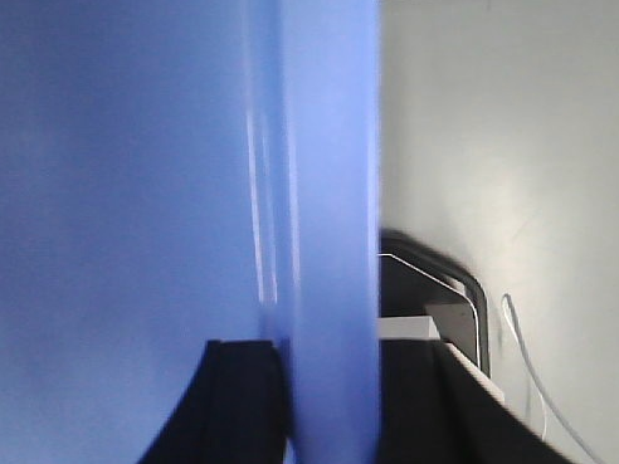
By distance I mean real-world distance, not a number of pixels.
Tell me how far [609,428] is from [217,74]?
1127mm

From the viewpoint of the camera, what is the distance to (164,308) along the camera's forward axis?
0.175 meters

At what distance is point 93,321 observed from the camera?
0.177 meters

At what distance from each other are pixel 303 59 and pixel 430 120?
0.889m

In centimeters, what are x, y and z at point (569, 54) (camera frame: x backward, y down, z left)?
(-90.7, -26.1, -38.1)

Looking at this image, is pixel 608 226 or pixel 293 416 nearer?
pixel 293 416

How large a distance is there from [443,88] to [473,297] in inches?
14.79

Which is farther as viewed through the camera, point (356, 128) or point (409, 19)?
point (409, 19)

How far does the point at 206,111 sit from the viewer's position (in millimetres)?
161

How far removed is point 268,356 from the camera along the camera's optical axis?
10.8 cm

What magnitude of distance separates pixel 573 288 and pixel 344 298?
958 millimetres

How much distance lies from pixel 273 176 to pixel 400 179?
0.965 metres

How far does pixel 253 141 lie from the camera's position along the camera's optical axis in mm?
160

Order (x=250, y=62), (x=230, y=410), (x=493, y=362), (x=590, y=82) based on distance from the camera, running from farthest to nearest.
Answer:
(x=493, y=362)
(x=590, y=82)
(x=250, y=62)
(x=230, y=410)

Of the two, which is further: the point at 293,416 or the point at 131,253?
the point at 131,253

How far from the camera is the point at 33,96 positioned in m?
0.166

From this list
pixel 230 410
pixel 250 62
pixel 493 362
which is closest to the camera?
pixel 230 410

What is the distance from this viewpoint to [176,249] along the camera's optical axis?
171 millimetres

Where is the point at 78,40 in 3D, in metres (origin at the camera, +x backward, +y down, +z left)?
(-0.162, -0.050, 0.060)

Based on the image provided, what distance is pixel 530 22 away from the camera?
0.925 m

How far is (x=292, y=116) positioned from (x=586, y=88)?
917 mm

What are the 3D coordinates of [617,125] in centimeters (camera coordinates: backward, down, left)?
(-92.2, -16.0, -45.8)

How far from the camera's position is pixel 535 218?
37.52 inches
